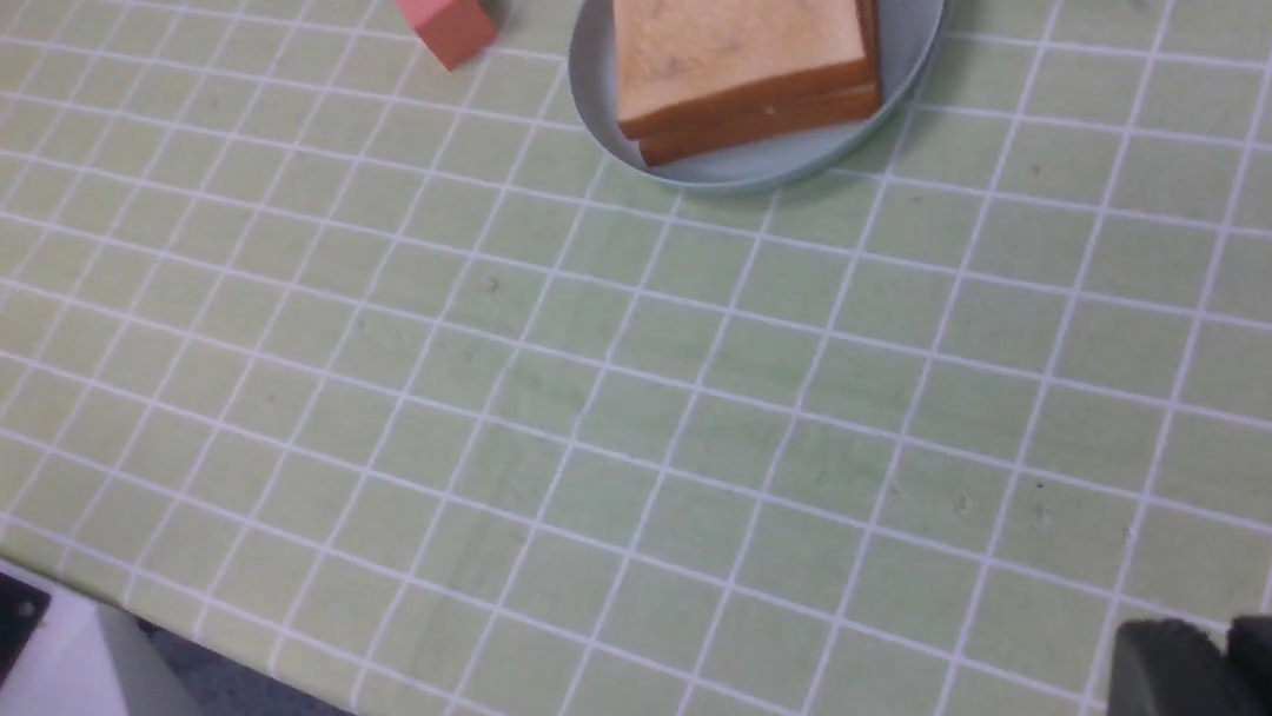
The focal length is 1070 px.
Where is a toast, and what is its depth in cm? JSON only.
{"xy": [720, 57], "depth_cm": 47.4}
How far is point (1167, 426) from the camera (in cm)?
40.7
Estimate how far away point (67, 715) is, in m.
0.48
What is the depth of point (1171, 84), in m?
0.46
